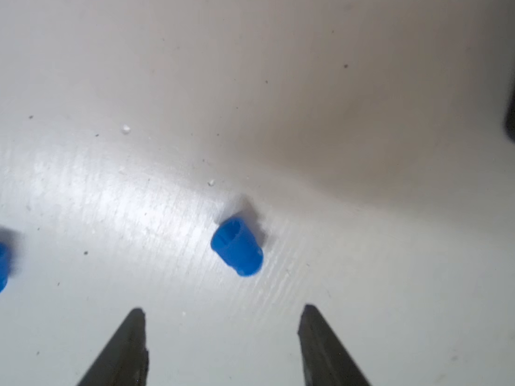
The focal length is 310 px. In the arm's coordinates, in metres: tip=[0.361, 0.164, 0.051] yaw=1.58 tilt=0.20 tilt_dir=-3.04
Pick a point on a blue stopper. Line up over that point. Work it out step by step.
Blue stopper: pixel (235, 244)
Spot straight below the gripper: (219, 257)
Gap right in the picture ≈ 0.006 m
Gap up in the picture ≈ 0.006 m
Picture right, in the arm's axes = (cos(yaw), sin(yaw)) = (cos(1.58), sin(1.58)) = (-0.009, 1.000)
Picture up, in the arm's axes = (-sin(yaw), cos(yaw)) = (-1.000, -0.009)
Move = gap right * picture right + gap up * picture up = 0.006 * (-0.009, 1.000) + 0.006 * (-1.000, -0.009) = (-0.006, 0.006) m
Goal = tip + move = (0.361, 0.164) + (-0.006, 0.006) = (0.355, 0.170) m
Length of the move = sqrt((-0.006)^2 + 0.006^2) = 0.008 m
Lined up already (within 0.02 m)? 0.008 < 0.02, so yes
